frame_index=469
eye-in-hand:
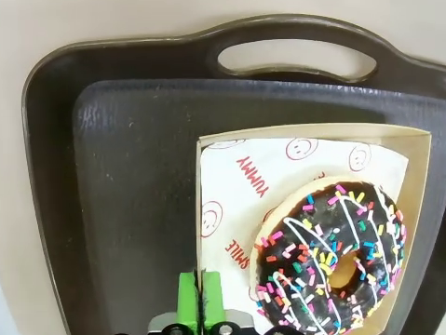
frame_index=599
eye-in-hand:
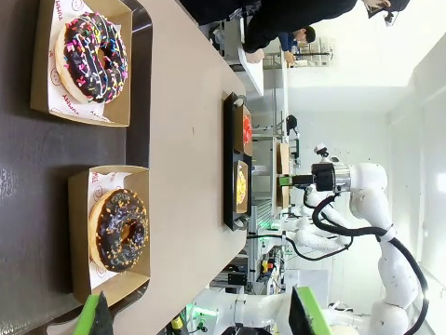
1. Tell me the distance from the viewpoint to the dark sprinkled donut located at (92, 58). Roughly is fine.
about 29 centimetres
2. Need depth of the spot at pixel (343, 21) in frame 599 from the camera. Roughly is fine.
about 444 centimetres
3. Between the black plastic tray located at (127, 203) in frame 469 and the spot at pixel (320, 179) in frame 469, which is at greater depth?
the black plastic tray located at (127, 203) in frame 469
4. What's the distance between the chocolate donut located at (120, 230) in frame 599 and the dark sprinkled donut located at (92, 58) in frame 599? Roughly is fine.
about 18 centimetres
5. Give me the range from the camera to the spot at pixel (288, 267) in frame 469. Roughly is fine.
about 16 centimetres
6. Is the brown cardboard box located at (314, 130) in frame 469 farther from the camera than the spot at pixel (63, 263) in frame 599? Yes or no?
no
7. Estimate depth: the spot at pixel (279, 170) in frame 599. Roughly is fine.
about 272 centimetres
